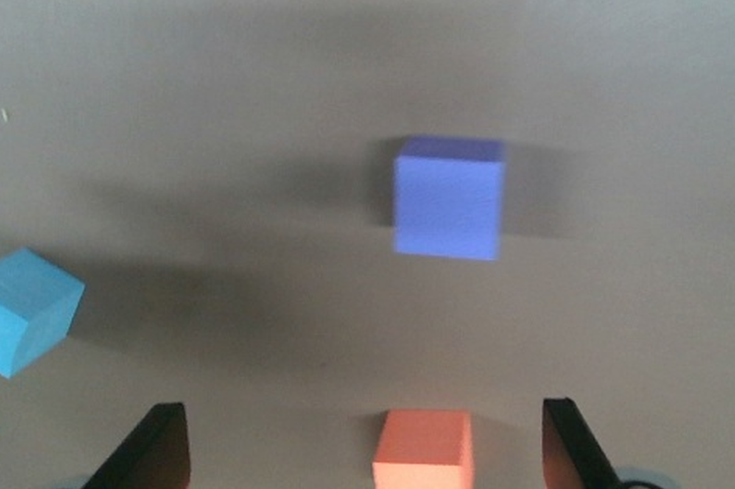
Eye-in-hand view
Query: With the least rotation, the arm should get the sky-blue block seen at 16,306 off the edge of the image. Should the camera yaw right or left?
1: right
2: left
Result: 1
Query: If the orange block seen at 424,461 drifted to the left in the image and the sky-blue block seen at 16,306 didn't move, would the two get closer horizontally?
1: no
2: yes
Result: 2
Query: If a waterline drawn on the image rose steadily from its bottom edge, which of the blue block seen at 449,178 or the sky-blue block seen at 16,306 would it reach last?
1: the blue block
2: the sky-blue block
Result: 1
